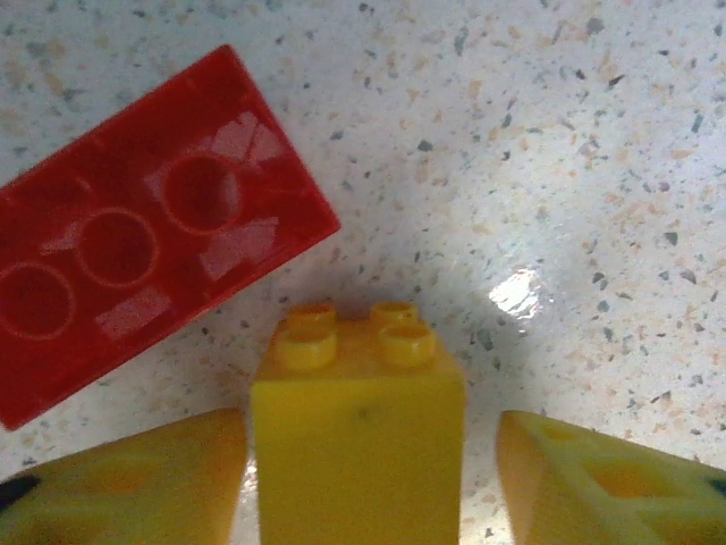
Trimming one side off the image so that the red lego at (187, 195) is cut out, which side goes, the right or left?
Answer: left
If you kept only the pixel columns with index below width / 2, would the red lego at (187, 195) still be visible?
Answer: yes
